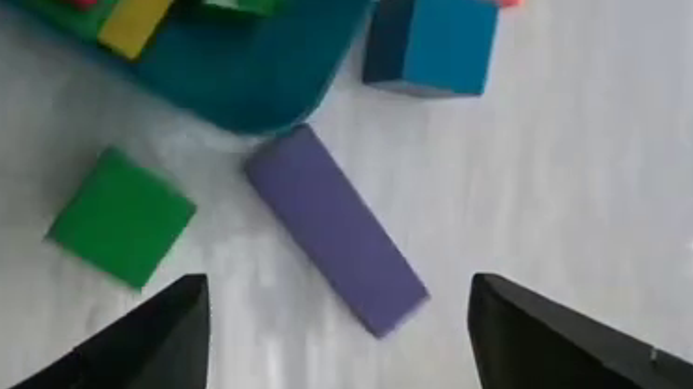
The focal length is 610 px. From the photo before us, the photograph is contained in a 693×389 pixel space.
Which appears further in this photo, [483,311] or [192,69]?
[192,69]

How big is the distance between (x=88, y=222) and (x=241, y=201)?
0.06 metres

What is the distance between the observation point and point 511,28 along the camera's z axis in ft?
0.80

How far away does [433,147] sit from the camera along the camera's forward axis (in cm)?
23.5

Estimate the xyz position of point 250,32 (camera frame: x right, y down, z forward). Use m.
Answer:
(-0.031, -0.051, 0.192)

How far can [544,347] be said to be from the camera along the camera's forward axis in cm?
8.3

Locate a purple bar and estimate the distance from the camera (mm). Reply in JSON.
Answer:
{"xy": [336, 255], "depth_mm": 210}

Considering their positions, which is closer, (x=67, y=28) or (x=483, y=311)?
(x=483, y=311)

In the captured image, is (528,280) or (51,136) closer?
(51,136)

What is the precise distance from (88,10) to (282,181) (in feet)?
0.26

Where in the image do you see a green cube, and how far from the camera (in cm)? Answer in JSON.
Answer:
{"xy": [120, 216], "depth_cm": 16.3}

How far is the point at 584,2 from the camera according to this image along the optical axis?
0.26m

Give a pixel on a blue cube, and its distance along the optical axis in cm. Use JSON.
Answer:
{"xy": [431, 38], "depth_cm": 19.5}

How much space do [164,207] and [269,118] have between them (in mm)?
45

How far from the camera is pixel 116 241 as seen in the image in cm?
16.4

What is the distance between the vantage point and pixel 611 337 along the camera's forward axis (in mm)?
84

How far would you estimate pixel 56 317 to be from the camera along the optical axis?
0.19 metres

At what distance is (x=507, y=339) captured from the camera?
0.09 metres

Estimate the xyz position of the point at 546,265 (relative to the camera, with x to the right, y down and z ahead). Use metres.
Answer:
(0.082, 0.030, 0.264)

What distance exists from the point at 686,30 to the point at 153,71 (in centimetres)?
22.6
